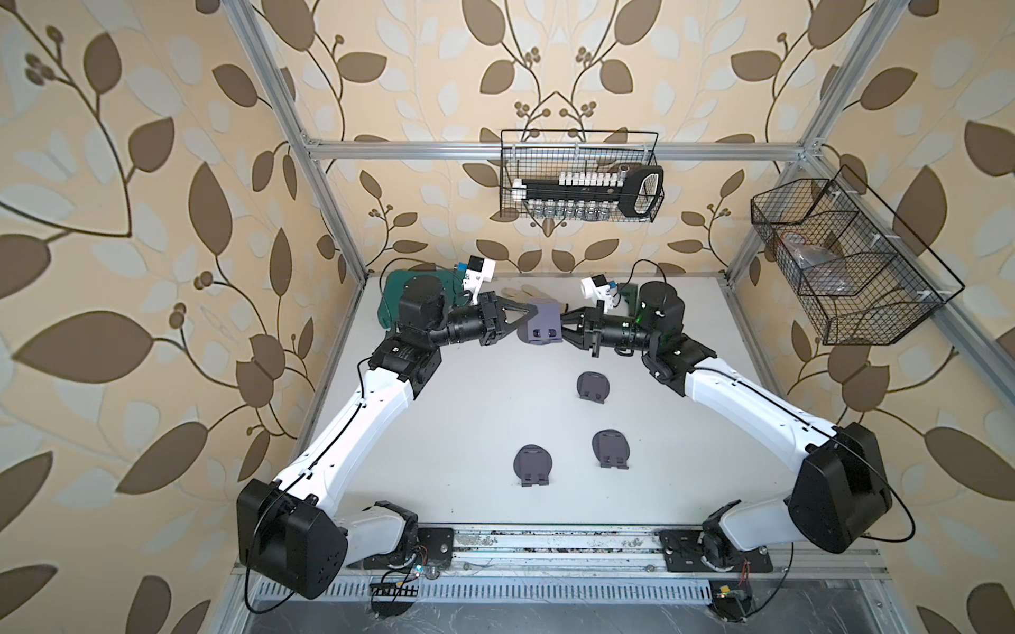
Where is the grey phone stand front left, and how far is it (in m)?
(532, 464), 0.855 m
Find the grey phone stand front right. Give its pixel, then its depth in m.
(610, 447), 0.880 m
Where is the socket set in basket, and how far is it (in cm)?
(635, 190), 85.1 cm
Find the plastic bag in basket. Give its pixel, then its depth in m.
(824, 271), 0.713 m
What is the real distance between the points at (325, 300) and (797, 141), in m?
1.26
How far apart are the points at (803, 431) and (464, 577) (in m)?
0.63
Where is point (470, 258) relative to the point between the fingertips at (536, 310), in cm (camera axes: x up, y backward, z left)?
8.9, 0.8, 11.1
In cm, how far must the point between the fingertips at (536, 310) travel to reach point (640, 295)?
17.3
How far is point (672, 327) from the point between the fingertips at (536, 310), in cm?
22.1
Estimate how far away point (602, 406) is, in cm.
93.8
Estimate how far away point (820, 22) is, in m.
0.75
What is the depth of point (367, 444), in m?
0.47
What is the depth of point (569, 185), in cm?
84.0
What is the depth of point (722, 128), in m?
0.90
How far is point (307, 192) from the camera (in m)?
0.99
